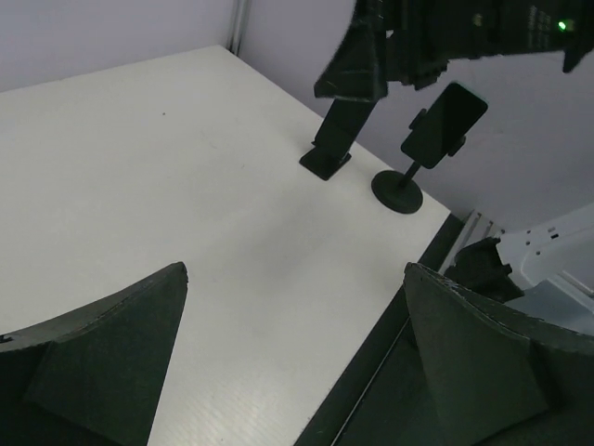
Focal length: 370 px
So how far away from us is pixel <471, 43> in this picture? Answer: approx. 27.7 cm
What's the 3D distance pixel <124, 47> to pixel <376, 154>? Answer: approx. 58.4 cm
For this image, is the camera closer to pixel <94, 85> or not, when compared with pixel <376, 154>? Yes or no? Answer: yes
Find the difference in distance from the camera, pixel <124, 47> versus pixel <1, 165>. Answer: approx. 20.3 cm
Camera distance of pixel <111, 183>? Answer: approx. 55.1 cm
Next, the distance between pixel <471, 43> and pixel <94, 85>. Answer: approx. 66.0 cm
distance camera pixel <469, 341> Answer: approx. 9.3 cm
